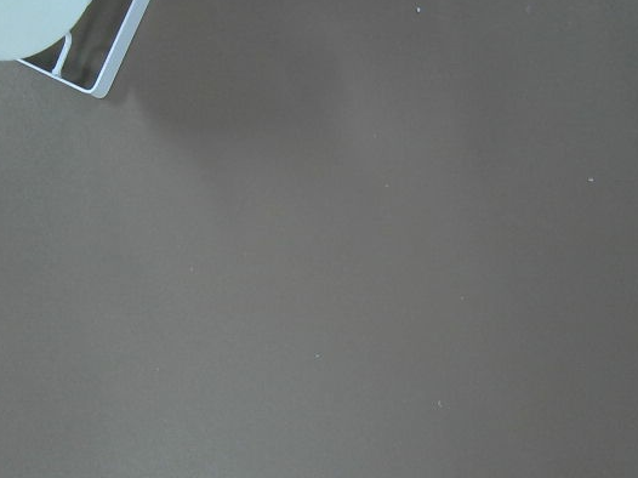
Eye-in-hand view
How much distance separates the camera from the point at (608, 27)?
about 30.5 centimetres
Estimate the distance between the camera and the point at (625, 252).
about 30.8 centimetres
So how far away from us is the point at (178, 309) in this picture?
about 33.1 centimetres
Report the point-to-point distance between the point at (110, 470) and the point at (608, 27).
about 38.1 centimetres
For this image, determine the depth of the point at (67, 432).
about 34.0 centimetres
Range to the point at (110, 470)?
about 33.8 centimetres
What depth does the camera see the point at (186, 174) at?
about 32.9 centimetres
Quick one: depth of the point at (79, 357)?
about 33.8 centimetres
